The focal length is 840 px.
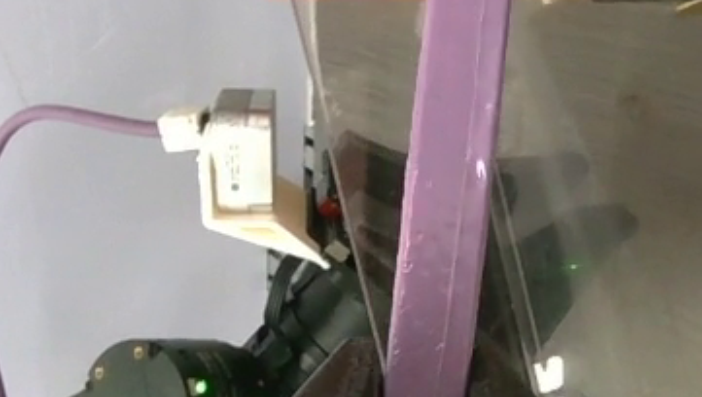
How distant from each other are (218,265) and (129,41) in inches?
8.98

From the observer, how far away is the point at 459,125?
0.392 feet

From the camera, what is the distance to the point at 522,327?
0.334 m

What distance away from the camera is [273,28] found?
806mm

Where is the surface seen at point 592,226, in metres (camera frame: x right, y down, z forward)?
(0.097, 0.011, 0.328)

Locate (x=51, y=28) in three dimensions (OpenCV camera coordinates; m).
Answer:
(-0.238, -0.135, 0.712)

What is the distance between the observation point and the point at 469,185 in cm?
11.8

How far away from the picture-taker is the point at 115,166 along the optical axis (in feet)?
2.517

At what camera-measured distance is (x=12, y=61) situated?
704 millimetres

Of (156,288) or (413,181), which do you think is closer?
(413,181)

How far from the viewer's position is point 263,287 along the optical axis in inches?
34.45

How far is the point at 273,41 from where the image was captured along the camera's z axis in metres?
0.810

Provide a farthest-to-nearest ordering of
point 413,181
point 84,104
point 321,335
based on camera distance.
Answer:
point 84,104 > point 321,335 > point 413,181

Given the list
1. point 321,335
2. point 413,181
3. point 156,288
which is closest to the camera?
point 413,181

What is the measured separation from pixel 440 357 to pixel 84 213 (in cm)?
69.2

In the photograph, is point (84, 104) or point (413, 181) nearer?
point (413, 181)

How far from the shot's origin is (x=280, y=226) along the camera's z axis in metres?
0.330

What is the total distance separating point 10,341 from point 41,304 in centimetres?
4.1

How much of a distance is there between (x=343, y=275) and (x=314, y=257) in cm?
1.5

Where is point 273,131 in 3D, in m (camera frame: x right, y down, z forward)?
(-0.029, -0.025, 0.330)

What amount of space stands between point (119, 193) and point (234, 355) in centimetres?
45.6

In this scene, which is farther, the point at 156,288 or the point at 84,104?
the point at 156,288
